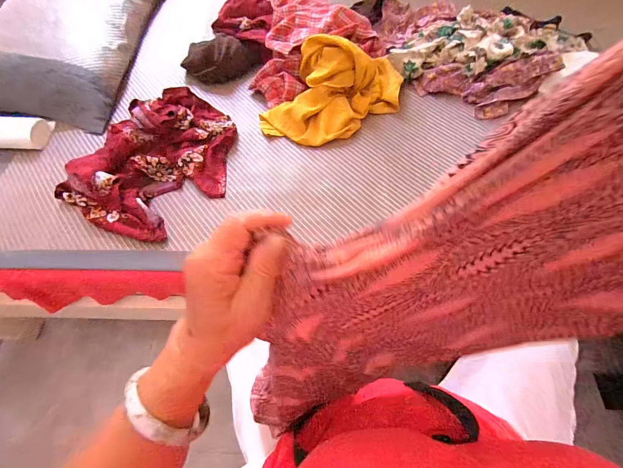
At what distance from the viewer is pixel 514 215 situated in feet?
0.655

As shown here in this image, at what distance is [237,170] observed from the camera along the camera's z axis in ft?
2.158

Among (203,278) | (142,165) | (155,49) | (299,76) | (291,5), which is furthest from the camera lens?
(155,49)

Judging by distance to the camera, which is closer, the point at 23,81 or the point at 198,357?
the point at 198,357

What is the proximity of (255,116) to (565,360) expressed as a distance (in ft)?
2.442

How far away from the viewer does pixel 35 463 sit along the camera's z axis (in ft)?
2.924

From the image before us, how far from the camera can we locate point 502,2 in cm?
82.4

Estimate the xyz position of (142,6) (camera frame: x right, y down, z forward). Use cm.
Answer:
(-47.5, -64.2, 85.7)

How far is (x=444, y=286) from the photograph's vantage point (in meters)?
0.240

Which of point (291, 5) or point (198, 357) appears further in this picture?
point (291, 5)

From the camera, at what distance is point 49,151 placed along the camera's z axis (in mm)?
697

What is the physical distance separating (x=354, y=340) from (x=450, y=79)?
0.681 m

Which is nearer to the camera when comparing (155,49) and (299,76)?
(299,76)

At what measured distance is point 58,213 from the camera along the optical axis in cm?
69.6

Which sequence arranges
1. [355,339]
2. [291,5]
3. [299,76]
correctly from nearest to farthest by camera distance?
[355,339], [299,76], [291,5]

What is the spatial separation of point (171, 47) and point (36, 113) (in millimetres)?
405

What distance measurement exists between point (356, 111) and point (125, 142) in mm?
486

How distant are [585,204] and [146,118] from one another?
71.6cm

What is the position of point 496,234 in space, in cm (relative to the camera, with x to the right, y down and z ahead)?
(12.8, 0.0, 21.0)

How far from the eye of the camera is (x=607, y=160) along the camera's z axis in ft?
0.553

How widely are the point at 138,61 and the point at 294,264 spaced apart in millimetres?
913

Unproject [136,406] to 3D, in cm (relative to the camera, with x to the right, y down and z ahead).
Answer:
(-12.7, 12.5, 22.0)

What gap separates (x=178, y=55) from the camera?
35.47 inches
